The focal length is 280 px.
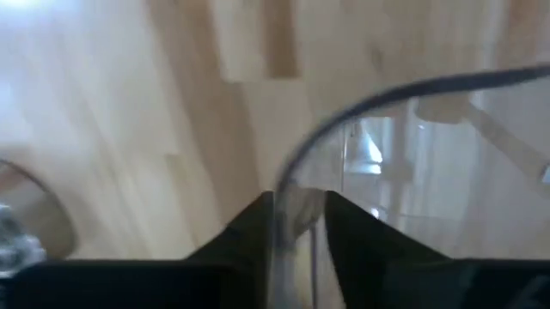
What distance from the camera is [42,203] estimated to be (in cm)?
22.4

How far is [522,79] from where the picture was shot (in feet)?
0.41

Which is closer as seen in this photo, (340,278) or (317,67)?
(340,278)

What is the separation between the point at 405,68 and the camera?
0.442 ft

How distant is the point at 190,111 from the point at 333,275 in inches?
6.07

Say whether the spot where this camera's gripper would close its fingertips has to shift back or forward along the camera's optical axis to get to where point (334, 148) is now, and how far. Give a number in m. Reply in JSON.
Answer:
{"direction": "forward", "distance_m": 0.052}

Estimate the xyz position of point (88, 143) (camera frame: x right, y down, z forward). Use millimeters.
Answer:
(-137, -10, 202)

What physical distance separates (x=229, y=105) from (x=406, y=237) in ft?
0.41

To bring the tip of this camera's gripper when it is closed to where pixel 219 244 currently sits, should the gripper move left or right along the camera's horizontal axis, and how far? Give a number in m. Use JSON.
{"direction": "left", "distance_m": 0.023}

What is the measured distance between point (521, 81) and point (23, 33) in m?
0.28

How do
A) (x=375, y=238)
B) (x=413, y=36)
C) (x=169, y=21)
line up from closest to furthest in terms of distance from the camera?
(x=375, y=238) < (x=413, y=36) < (x=169, y=21)

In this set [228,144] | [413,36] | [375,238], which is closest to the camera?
[375,238]

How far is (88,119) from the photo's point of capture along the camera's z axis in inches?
7.57

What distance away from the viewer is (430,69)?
13.2 cm

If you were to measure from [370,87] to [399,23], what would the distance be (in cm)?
3.1

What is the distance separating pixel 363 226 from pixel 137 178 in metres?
0.18

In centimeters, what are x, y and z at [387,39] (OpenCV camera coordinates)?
(5.2, -5.6, 13.1)

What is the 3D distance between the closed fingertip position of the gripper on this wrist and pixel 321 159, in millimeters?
61

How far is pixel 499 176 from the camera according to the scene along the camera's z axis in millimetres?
147

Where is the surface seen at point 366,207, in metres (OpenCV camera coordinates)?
(0.056, 0.032, 0.173)

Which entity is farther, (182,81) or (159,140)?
(159,140)

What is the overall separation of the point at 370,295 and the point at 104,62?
189mm

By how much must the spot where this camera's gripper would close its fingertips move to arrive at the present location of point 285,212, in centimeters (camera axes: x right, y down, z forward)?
(-0.4, 1.9, 8.0)

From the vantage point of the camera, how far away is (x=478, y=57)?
0.13m

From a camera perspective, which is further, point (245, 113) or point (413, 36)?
point (245, 113)

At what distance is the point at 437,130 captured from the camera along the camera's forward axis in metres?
0.14

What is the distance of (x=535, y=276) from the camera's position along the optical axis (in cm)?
3.5
